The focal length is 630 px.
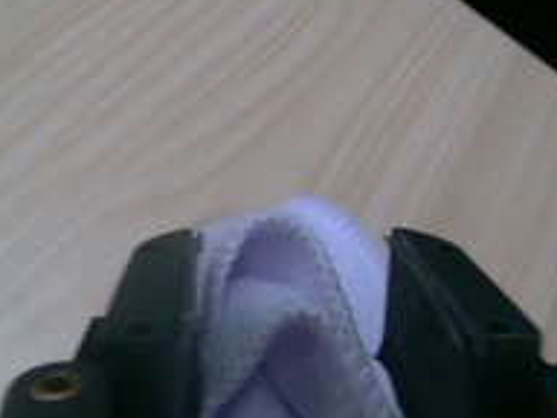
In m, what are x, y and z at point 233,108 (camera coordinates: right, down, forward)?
(-0.016, -0.034, 0.217)

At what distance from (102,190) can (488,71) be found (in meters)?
0.193

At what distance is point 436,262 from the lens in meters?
0.095

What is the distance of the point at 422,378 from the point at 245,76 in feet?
0.522

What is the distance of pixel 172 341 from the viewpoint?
0.073 meters

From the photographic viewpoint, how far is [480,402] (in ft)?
0.244

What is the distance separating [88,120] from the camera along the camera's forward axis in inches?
7.44

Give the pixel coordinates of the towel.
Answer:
(300, 387)

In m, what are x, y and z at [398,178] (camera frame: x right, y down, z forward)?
(0.043, -0.011, 0.231)

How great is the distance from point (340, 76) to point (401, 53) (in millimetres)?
40

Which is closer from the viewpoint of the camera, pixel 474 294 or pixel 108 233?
pixel 474 294

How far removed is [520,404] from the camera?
0.246ft

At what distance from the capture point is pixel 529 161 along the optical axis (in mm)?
268

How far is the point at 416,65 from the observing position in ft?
0.899

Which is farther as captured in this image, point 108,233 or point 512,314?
point 108,233

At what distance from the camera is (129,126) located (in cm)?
19.5

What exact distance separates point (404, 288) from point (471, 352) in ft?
0.079
